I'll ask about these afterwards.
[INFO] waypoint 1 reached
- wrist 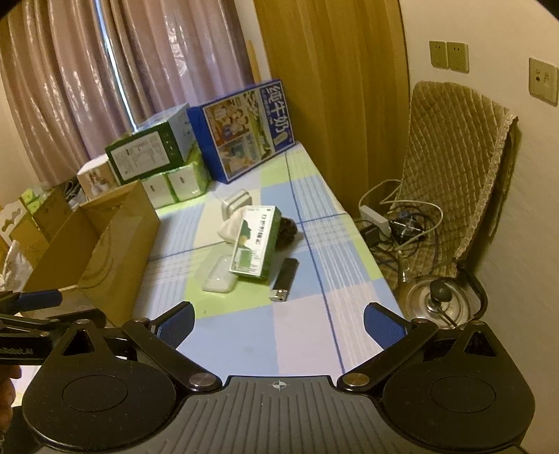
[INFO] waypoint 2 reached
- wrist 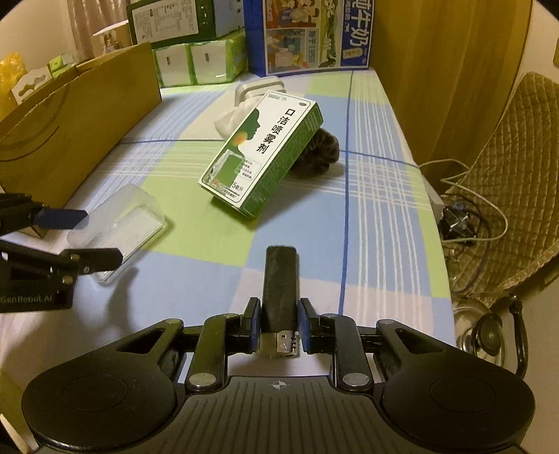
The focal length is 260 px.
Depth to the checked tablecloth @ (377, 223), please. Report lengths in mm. 222
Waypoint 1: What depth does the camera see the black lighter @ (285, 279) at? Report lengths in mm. 390
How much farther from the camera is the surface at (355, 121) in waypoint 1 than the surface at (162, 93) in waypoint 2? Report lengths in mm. 388
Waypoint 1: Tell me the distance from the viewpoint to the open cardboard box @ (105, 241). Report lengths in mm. 367
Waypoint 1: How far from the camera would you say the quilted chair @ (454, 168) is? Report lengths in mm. 602
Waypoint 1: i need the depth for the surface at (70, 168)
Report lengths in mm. 1446
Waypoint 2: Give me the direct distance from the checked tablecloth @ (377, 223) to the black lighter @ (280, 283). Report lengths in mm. 118
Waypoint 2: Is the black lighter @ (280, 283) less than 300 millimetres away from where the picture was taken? yes
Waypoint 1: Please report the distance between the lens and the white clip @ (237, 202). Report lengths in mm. 498
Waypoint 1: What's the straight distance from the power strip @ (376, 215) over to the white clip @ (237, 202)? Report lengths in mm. 529
